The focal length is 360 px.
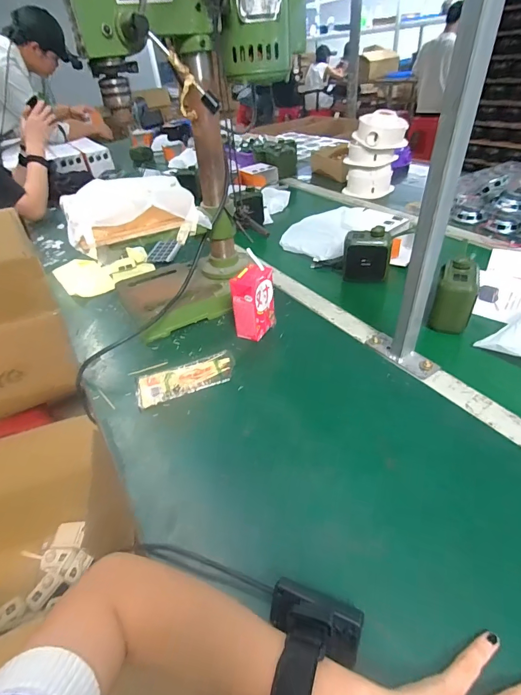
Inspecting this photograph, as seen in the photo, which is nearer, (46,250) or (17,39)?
(46,250)

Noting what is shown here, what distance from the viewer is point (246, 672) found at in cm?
23.8

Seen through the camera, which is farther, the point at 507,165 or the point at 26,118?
the point at 26,118

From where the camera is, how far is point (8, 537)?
1.349 meters

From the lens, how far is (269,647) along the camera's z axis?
0.248 meters

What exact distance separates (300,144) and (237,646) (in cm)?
186.4

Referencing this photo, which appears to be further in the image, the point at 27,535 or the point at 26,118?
the point at 27,535

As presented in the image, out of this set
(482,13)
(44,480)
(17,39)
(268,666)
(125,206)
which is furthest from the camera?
(17,39)

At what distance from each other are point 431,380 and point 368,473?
0.550 ft

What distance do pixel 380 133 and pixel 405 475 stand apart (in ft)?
3.147

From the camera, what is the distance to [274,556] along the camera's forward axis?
1.190 ft

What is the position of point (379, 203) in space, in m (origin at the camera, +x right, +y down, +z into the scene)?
(0.370, -0.447, 1.135)

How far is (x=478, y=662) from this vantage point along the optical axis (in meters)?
0.266

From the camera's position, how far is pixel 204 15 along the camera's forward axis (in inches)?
19.26

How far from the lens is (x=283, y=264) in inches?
40.66

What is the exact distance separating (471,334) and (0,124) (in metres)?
2.161

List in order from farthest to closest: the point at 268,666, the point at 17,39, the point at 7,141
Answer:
the point at 7,141 → the point at 17,39 → the point at 268,666

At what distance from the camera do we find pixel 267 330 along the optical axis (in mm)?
626

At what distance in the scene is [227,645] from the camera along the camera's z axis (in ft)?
0.820

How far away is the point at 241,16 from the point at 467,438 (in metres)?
0.628

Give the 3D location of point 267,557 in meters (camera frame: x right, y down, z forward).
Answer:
(0.007, 0.207, 0.361)

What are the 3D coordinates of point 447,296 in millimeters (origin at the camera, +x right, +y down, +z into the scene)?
(279, -76, 545)

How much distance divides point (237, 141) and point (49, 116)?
0.697 meters
